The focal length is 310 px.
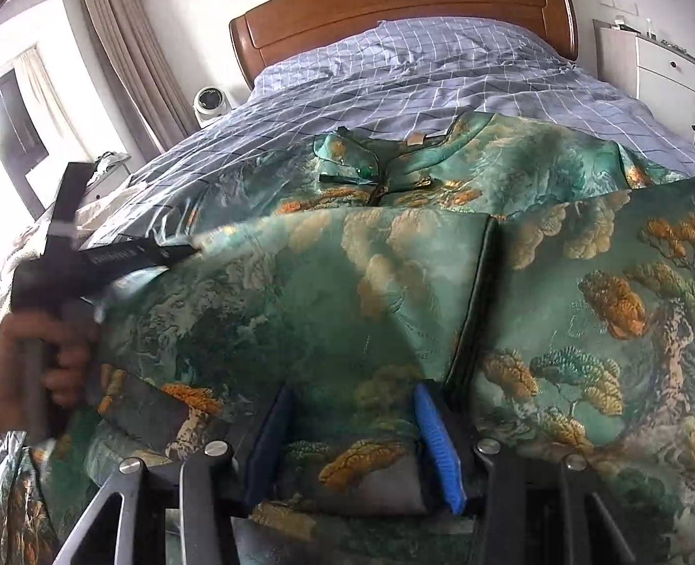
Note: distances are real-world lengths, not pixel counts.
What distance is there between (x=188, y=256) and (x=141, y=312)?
0.137 ft

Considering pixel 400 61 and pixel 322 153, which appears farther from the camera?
pixel 400 61

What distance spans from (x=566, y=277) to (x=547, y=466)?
0.074 metres

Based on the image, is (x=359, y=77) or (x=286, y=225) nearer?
(x=286, y=225)

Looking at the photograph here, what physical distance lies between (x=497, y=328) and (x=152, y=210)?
0.422 meters

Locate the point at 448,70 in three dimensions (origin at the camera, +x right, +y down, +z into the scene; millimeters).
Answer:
(273, -596, 673)

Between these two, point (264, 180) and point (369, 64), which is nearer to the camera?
point (264, 180)

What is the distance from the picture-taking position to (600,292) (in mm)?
90

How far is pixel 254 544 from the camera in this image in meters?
0.067

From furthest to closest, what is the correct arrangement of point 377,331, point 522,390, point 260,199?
point 260,199
point 377,331
point 522,390

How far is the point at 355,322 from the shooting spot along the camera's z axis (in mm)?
117

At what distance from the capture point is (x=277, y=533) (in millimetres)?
71

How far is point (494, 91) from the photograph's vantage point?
15.99 inches

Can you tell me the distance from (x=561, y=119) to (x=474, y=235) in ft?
1.092

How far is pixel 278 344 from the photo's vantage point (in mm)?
120

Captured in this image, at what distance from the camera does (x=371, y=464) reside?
0.085 meters

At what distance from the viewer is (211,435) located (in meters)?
0.099

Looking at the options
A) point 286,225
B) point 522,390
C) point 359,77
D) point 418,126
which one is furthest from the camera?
point 359,77

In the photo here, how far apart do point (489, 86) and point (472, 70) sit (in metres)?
0.258

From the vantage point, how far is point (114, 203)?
47.7 centimetres

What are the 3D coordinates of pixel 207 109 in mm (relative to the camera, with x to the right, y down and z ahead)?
(-887, -1123, 1605)

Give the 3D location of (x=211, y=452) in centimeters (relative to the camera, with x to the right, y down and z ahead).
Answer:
(-3.6, 4.4, 6.7)

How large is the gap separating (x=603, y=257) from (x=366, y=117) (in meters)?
0.412
